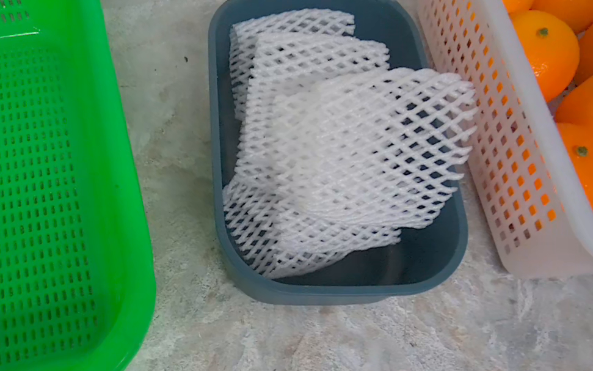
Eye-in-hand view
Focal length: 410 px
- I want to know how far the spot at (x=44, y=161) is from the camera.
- Approximately 31.3 centimetres.
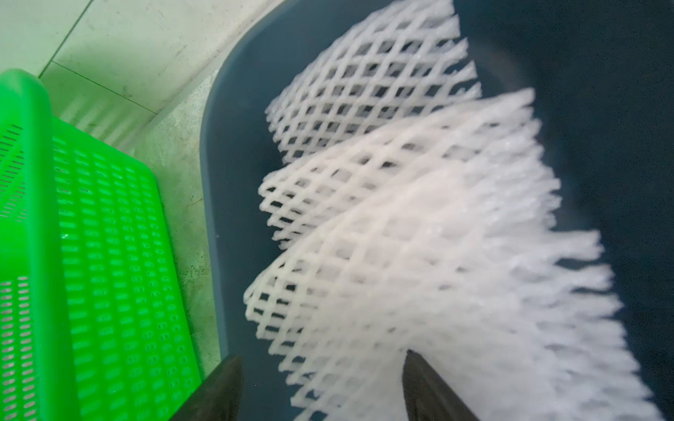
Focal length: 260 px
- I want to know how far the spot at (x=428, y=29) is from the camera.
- Approximately 10.3 centimetres.
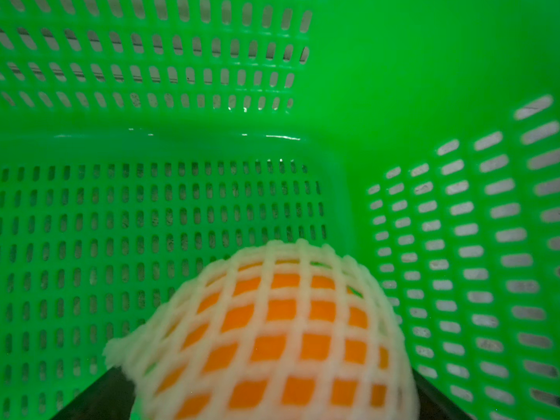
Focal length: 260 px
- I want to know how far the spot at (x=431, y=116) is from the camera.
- Approximately 10.3 centimetres.
